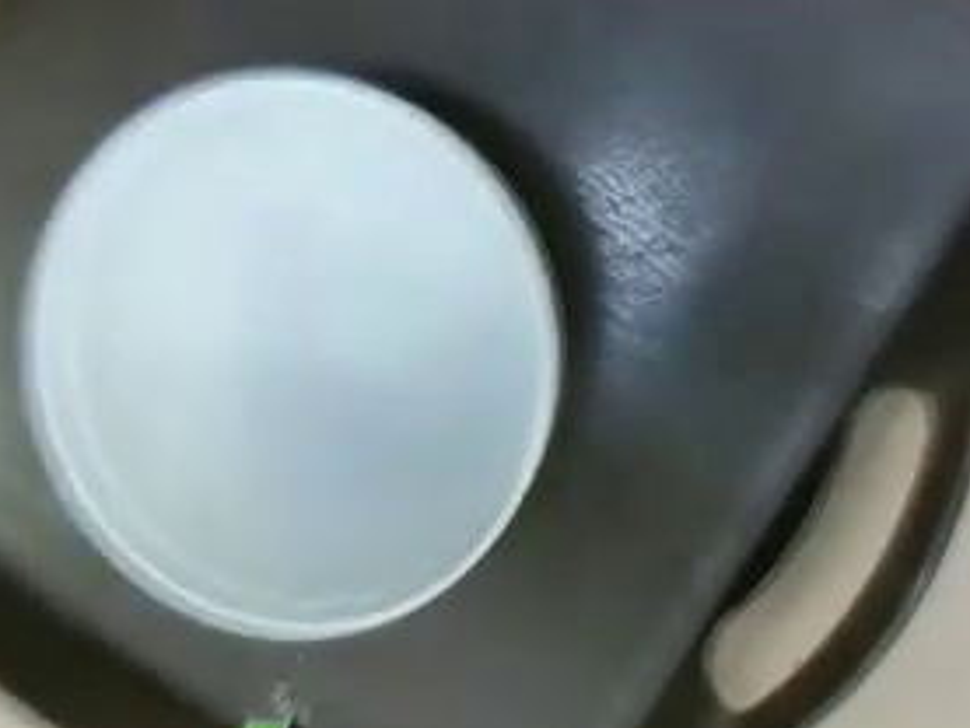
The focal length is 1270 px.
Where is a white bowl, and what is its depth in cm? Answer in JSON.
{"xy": [295, 334], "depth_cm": 27.9}
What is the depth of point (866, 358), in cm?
28.7
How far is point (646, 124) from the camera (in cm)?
28.3
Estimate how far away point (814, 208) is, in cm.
28.3
